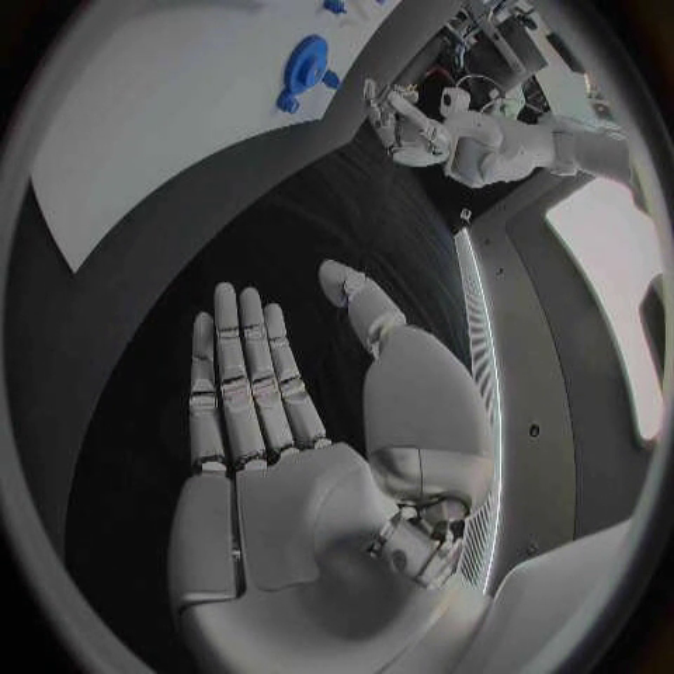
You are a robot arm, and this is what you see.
From where the picture was taken, the point at column 493, row 395 is about 1.24m away.
The point at column 501, row 312 appears at a camera distance of 1.69m.
From the lens, the point at column 186, row 193 is about 0.13m away.
